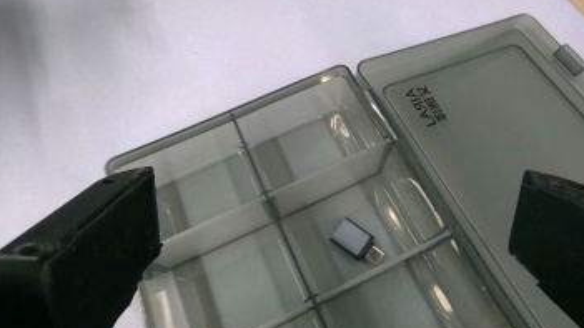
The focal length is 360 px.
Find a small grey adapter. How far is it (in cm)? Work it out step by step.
Pixel: (353, 242)
Endpoints: (350, 255), (367, 233)
Size in the image = √((367 - 350)² + (255 - 233)²) = 28 px
Actual size ≈ 1.4 cm
Depth = focal length · actual size / size in the image = 360 · 1.4 / 28 = 18.0 cm
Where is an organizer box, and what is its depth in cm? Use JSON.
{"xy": [494, 159], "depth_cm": 20.3}
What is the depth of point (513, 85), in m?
0.222
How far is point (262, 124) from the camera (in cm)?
19.5
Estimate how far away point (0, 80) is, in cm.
24.7
